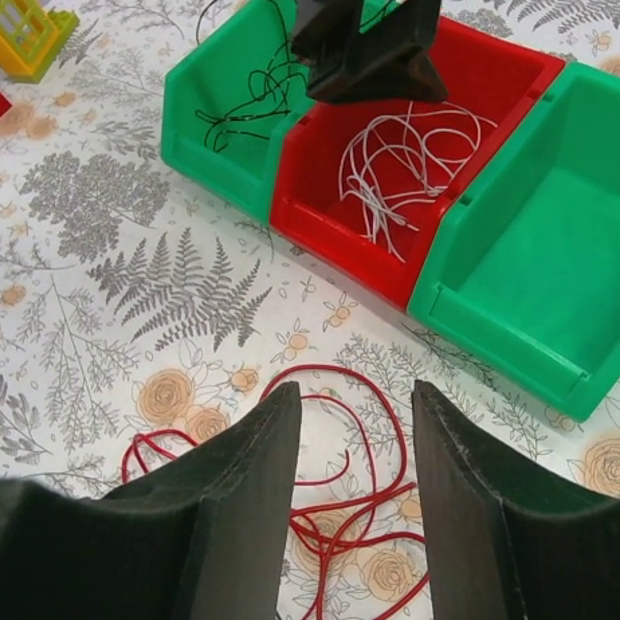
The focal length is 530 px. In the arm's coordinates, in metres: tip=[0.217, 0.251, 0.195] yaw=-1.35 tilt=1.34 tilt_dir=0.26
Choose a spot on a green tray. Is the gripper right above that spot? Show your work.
Green tray: at (561, 261)
Going straight down, the gripper lands at: (411, 498)
Gap right in the image ~ 0.107 m
Gap up in the image ~ 0.149 m
Image right, in the arm's axes = (cos(yaw), sin(yaw)) = (cos(-1.35), sin(-1.35)) = (0.219, -0.976)
Image up, in the arm's axes = (-sin(yaw), cos(yaw)) = (0.976, 0.219)
Move = gap right * image right + gap up * image up = 0.107 * (0.219, -0.976) + 0.149 * (0.976, 0.219) = (0.169, -0.072) m
Target = tip + move = (0.217, 0.251) + (0.169, -0.072) = (0.386, 0.179) m
Distance to move = sqrt(0.169**2 + (-0.072)**2) = 0.184 m
Lined up (within 0.02 m)? 0.184 >= 0.02, so no
